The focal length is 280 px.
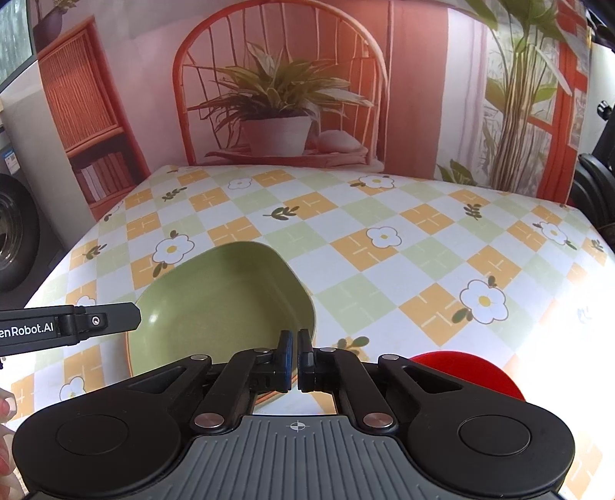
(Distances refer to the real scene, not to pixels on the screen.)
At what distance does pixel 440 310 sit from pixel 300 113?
43.7 cm

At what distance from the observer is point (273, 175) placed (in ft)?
1.506

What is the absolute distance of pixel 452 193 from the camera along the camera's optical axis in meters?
0.388

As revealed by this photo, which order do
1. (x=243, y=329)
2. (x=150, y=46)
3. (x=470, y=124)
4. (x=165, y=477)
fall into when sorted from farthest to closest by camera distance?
(x=470, y=124) > (x=150, y=46) > (x=243, y=329) > (x=165, y=477)

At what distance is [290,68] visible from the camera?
42.2 centimetres

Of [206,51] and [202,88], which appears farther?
[202,88]

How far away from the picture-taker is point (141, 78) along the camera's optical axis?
416 millimetres

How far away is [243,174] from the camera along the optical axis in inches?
18.83

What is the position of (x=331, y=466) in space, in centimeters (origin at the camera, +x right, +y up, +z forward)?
(0.7, -3.6, 4.3)

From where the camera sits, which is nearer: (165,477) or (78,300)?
(165,477)

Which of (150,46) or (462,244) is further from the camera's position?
(150,46)

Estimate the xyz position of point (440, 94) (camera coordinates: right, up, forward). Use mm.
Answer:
(274, 326, 413)

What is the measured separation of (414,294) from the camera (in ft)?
0.852

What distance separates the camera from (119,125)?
0.496m

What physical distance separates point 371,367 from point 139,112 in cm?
63.8

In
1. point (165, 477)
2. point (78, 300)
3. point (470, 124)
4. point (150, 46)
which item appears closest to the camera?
point (165, 477)

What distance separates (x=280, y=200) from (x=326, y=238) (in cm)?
10.7

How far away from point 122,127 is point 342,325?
61.6cm

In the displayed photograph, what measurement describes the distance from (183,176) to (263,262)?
14.36 inches

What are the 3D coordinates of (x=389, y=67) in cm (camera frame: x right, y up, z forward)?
(16.9, 35.4, 39.6)

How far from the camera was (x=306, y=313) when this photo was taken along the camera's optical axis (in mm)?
189

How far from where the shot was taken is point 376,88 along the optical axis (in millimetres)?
431

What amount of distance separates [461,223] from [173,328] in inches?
14.19
